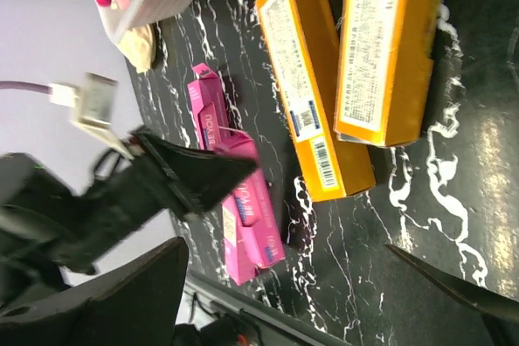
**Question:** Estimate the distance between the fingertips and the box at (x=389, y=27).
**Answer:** From the end effector fingertips to the box at (x=389, y=27) it is 6.1 inches.

